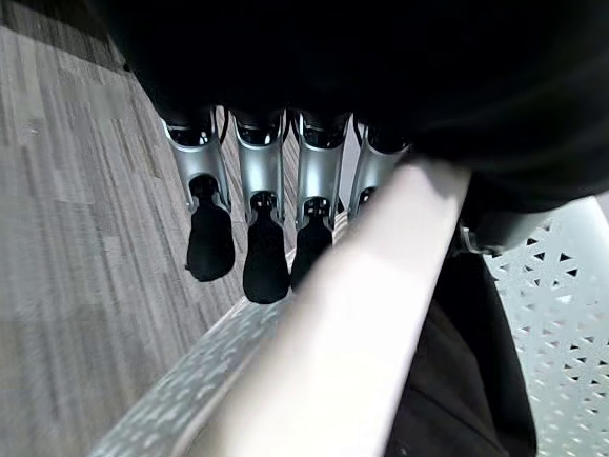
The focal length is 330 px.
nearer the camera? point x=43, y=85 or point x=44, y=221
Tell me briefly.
Point x=44, y=221 is nearer.

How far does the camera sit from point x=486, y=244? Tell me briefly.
92 mm from the camera.

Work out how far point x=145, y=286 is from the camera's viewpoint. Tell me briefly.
It's roughly 752 mm from the lens.

